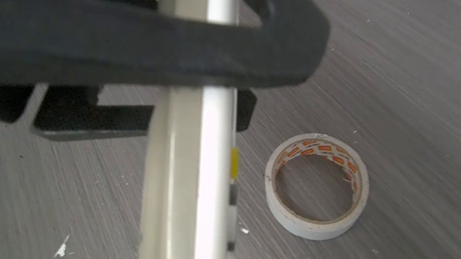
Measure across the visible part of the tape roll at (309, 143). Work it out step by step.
True size: about 9.0 cm
Opposite edges: (271, 156), (358, 215)
Size in the image = sqrt((358 - 271)^2 + (215 - 156)^2) = 105 px
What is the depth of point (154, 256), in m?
0.064
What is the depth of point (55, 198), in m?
0.318
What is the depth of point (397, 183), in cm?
28.4
